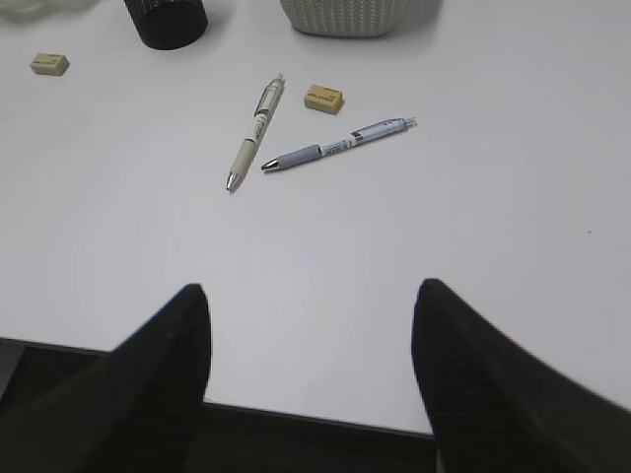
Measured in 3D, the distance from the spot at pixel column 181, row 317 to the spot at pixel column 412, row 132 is 363 millimeters.
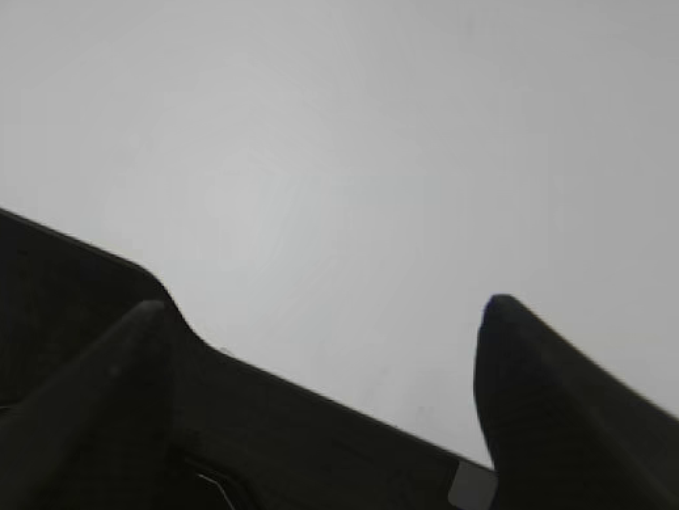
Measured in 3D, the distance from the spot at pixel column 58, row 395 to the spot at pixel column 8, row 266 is 1082 millimeters.
